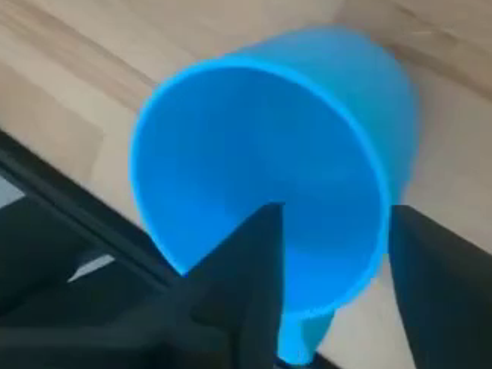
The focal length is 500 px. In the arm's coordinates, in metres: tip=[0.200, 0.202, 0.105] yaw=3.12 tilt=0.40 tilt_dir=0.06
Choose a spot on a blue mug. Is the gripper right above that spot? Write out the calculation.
Blue mug: pixel (275, 178)
Going straight down, the gripper lands at: (390, 154)
Gap right in the image ≈ -0.056 m
Gap up in the image ≈ -0.037 m
Image right, in the arm's axes = (cos(yaw), sin(yaw)) = (cos(3.12), sin(3.12)) = (-1.000, 0.022)
Image up, in the arm's axes = (-sin(yaw), cos(yaw)) = (-0.022, -1.000)
Move = gap right * image right + gap up * image up = -0.056 * (-1.000, 0.022) + (-0.037) * (-0.022, -1.000) = (0.057, 0.036) m
Goal = tip + move = (0.200, 0.202) + (0.057, 0.036) = (0.257, 0.238) m
Length of the move = sqrt(0.057^2 + 0.036^2) = 0.067 m
Lined up (within 0.02 m)? 0.067 >= 0.02, so no
